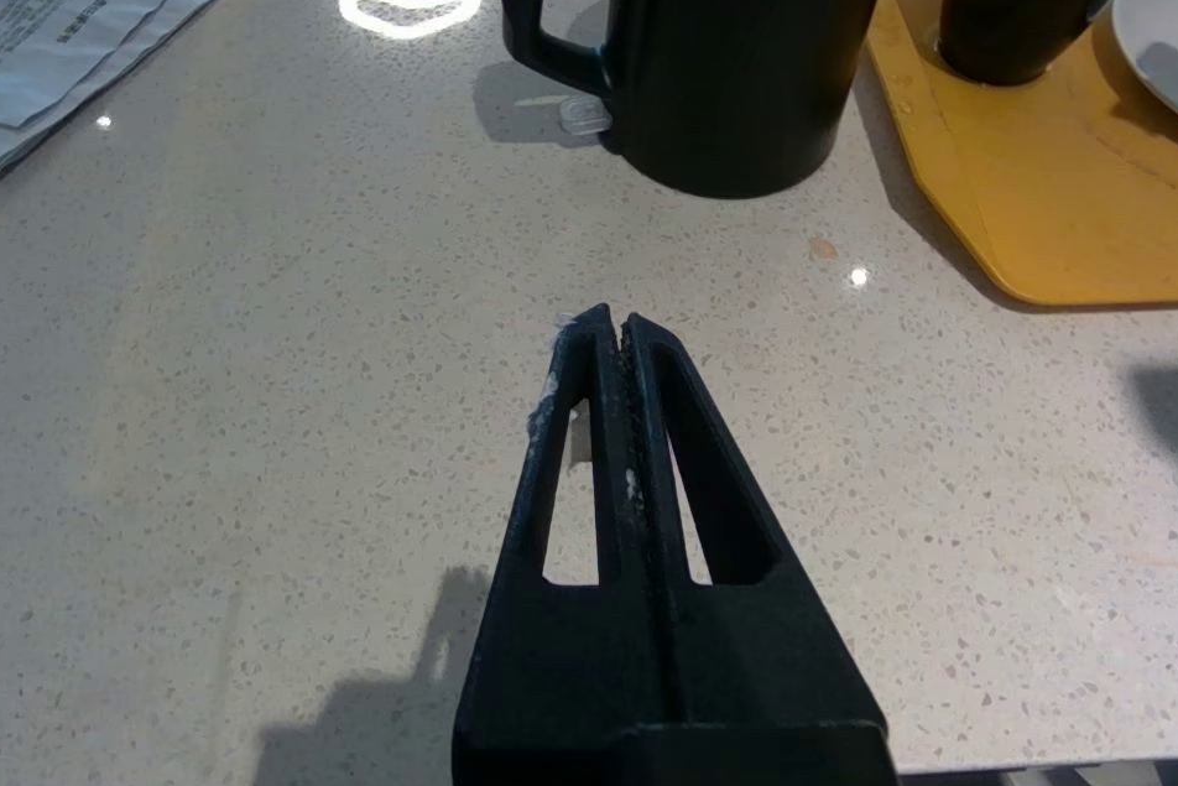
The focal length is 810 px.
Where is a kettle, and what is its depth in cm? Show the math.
Position in the image: (720, 69)
Opposite edges: (514, 57), (858, 57)
Span in the image = 858 - 514 = 344 px
True span ~ 16.5 cm
Distance = focal length * true span / span in the image = 810 * 16.5 / 344 = 38.9 cm
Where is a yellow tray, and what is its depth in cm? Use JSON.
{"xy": [1111, 209], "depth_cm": 41.9}
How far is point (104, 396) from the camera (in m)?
0.36
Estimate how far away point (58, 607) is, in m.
0.32
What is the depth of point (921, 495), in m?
0.34
